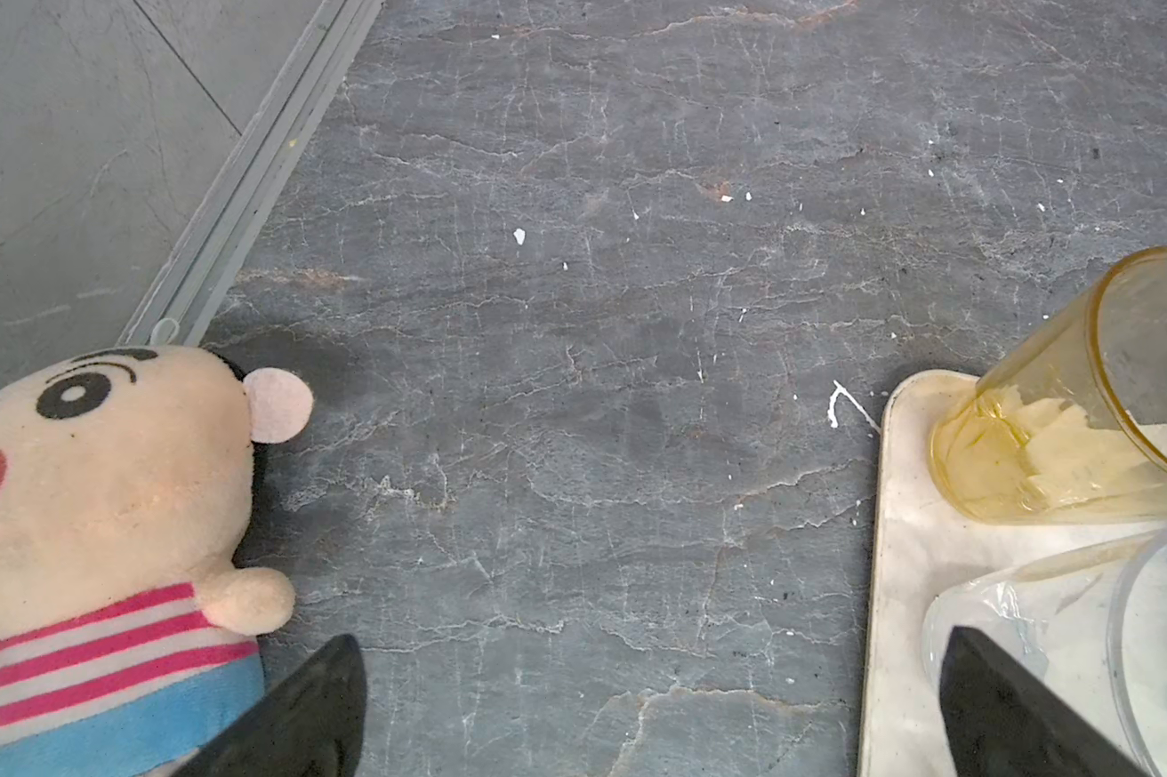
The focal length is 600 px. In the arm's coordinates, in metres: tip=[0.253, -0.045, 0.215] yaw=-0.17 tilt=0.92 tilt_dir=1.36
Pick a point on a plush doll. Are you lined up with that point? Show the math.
Plush doll: pixel (62, 522)
Going straight down, the gripper lands at: (630, 656)
Gap right in the picture ≈ -0.200 m
Gap up in the picture ≈ 0.040 m
Picture right, in the arm's axes = (cos(yaw), sin(yaw)) = (cos(-0.17), sin(-0.17)) = (0.986, -0.169)
Picture up, in the arm's axes = (-sin(yaw), cos(yaw)) = (0.169, 0.986)
Move = gap right · picture right + gap up · picture up = -0.200 · (0.986, -0.169) + 0.040 · (0.169, 0.986) = (-0.190, 0.073) m
New position = tip + move = (0.253, -0.045) + (-0.190, 0.073) = (0.063, 0.028) m
Distance to move = √((-0.190)² + 0.073²) = 0.204 m
Lined up (within 0.02 m)? 0.204 ≥ 0.02, so no
